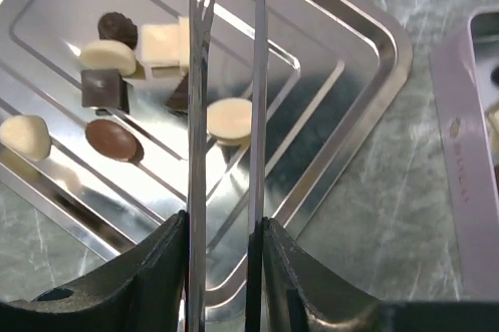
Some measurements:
hey, is the ridged steel tray at (15, 7) to the right of the gripper right now? -> no
Is the chocolate at (115, 25) outside the sphere of radius 40 centimetres centered on the gripper fingertips? -> no
Looking at this image, if the gripper moves 50 centimetres forward, will the fingertips stop short of the ridged steel tray at (15, 7)? -> no
